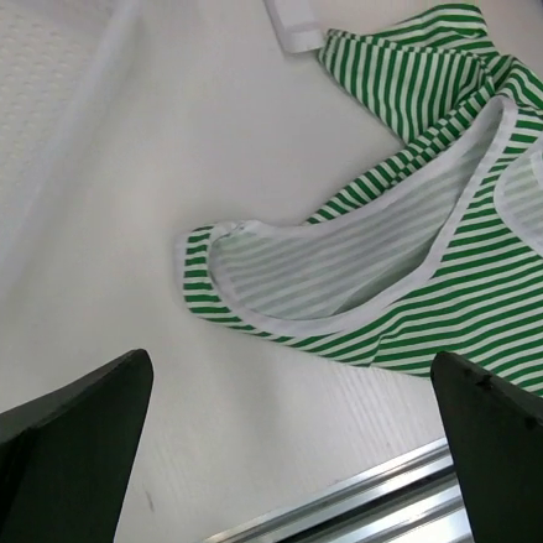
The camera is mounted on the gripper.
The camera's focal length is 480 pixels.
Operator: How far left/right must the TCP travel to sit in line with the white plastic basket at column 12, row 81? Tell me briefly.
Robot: 0.230 m left or so.
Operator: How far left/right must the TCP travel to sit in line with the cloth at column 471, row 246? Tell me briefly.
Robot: 0.133 m right or so.
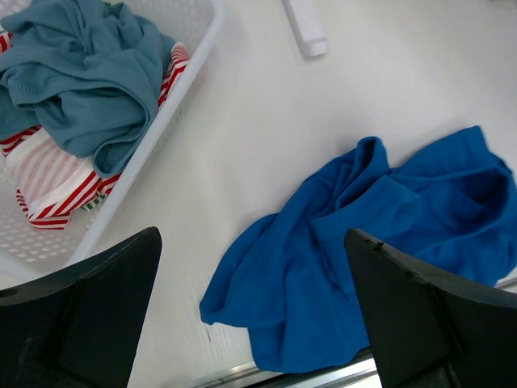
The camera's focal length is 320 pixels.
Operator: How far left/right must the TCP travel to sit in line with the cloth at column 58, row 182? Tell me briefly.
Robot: 0.204 m left or so.
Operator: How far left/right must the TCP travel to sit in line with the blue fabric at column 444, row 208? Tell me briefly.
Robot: 0.214 m right or so.
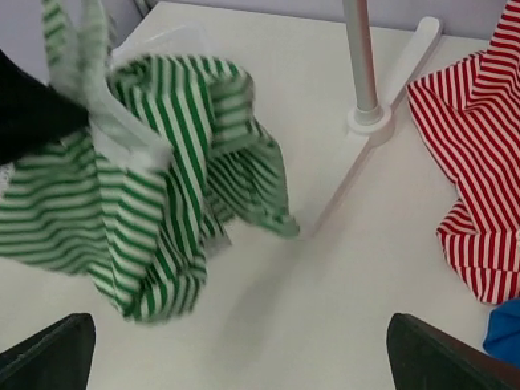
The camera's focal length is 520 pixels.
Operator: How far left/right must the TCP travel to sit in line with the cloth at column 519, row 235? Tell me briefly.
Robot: 0.178 m right or so.
